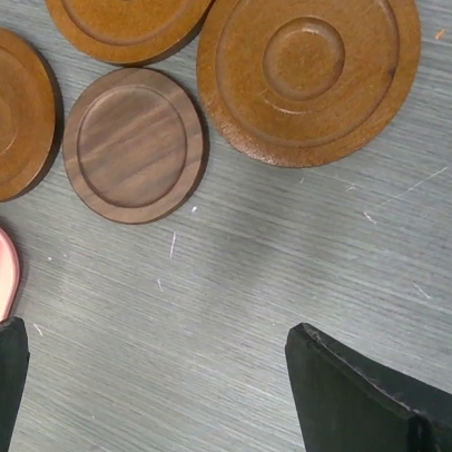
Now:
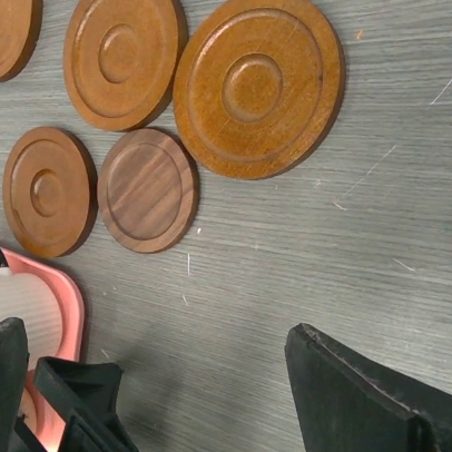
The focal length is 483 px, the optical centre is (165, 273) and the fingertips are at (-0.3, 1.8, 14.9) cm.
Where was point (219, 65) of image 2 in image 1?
[268, 18]
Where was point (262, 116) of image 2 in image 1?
[307, 96]
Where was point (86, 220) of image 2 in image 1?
[42, 166]
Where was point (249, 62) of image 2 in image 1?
[306, 27]
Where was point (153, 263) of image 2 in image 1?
[124, 235]
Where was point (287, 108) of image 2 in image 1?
[342, 95]
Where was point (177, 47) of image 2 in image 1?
out of view
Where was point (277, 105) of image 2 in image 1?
[331, 88]
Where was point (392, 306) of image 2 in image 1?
[399, 330]
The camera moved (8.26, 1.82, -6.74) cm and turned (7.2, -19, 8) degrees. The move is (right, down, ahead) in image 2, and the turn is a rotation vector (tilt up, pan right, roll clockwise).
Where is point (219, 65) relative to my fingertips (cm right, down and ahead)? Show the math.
Match in image 1: (268, 18)
Lens distortion: small
With the camera's turn undone = (268, 18) rotated by (-7.2, 19, -8) degrees = (405, 42)
Disparity in x = 405 - 219 = 186 px
Pixels from centre = 405 - 165 = 240 px
Depth = (focal length * move right - pixels from centre * move ahead) / disparity = (483 * 8.26 - 240 * (-6.74)) / 186 = (3989.58 - (-1617.6)) / 186 = 5607.18 / 186 = 30.1 cm
Right of the camera = (x - centre x) * depth / focal length = (219 - 165) * 30.1 / 483 = 3.4 cm
Down from the camera = (y - centre y) * depth / focal length = (65 - 273) * 30.1 / 483 = -13.0 cm
From the fingertips = (right, down, depth) - fingertips = (3.4, -13.0, 30.1) - (-0.3, 1.8, 14.9) = (3.7, -14.8, 15.2) cm
Between the fingers? no
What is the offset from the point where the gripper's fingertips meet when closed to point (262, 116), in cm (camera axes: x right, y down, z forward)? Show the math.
Match in image 1: (307, 96)
Lens distortion: small
With the camera's turn undone = (307, 96) rotated by (-7.2, 19, -8) degrees = (469, 108)
Disparity in x = 469 - 262 = 207 px
Pixels from centre = 469 - 165 = 304 px
Depth = (focal length * move right - pixels from centre * move ahead) / disparity = (483 * 8.26 - 304 * (-6.74)) / 207 = (3989.58 - (-2048.96)) / 207 = 6038.54 / 207 = 29.2 cm
Right of the camera = (x - centre x) * depth / focal length = (262 - 165) * 29.2 / 483 = 5.9 cm
Down from the camera = (y - centre y) * depth / focal length = (116 - 273) * 29.2 / 483 = -9.5 cm
From the fingertips = (right, down, depth) - fingertips = (5.9, -9.5, 29.2) - (-0.3, 1.8, 14.9) = (6.2, -11.3, 14.3) cm
Between the fingers? no
